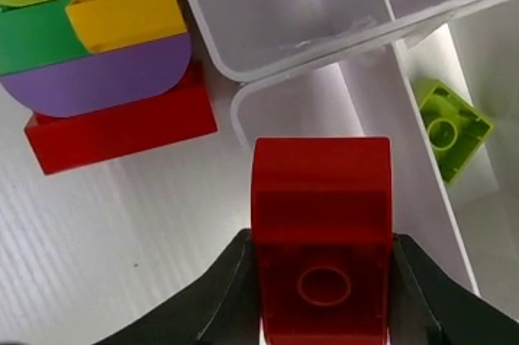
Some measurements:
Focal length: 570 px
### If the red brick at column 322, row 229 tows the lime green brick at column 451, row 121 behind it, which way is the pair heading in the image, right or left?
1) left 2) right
1) left

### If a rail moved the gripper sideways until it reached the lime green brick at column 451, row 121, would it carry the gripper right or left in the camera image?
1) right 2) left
1) right

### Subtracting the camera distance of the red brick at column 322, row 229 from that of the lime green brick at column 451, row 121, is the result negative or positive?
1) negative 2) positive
2) positive

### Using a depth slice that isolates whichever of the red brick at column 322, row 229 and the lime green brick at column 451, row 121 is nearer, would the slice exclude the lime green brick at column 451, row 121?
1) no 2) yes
2) yes

